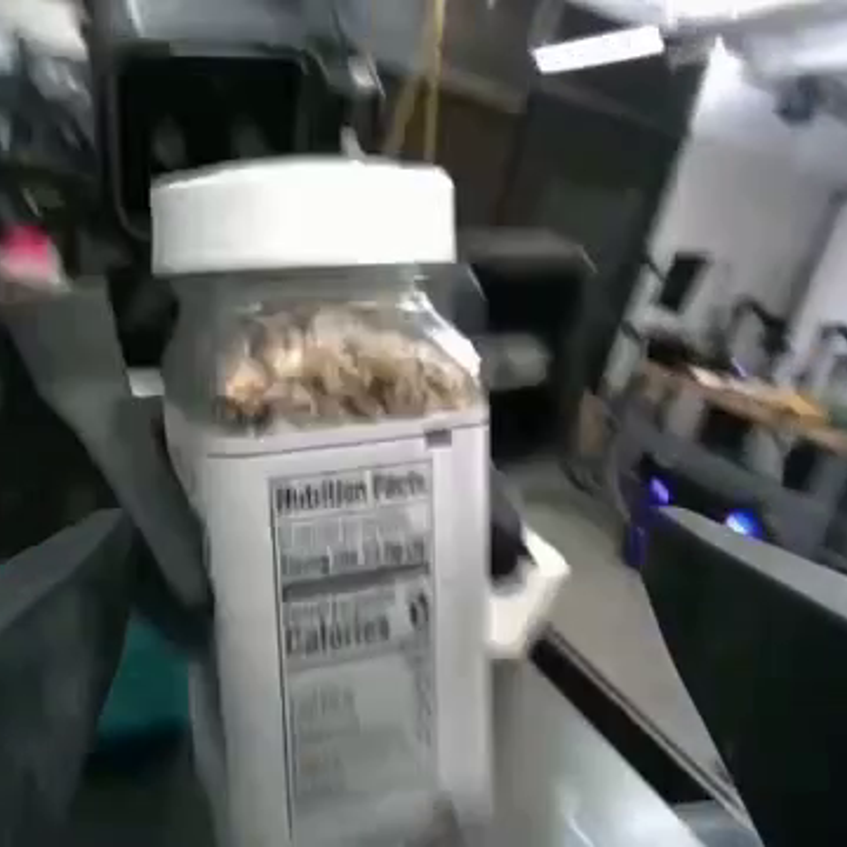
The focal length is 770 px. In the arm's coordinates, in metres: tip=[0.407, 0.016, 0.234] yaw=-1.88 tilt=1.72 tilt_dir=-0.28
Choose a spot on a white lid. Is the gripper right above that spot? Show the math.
White lid: at (278, 212)
Going straight down, the gripper lands at: (409, 550)
Error right in the image ~ -0.028 m
Error up in the image ~ -0.002 m
Image right, in the arm's axes = (cos(yaw), sin(yaw)) = (cos(-1.88), sin(-1.88)) = (-0.304, -0.953)
Image up, in the arm's axes = (-sin(yaw), cos(yaw)) = (0.953, -0.304)
Move = error right * image right + error up * image up = -0.028 * (-0.304, -0.953) + (-0.002) * (0.953, -0.304) = (0.007, 0.027) m
Target = tip + move = (0.407, 0.016) + (0.007, 0.027) = (0.414, 0.043) m
Distance to move = sqrt(0.007**2 + 0.027**2) = 0.028 m
Lined up (within 0.02 m)? 0.028 >= 0.02, so no
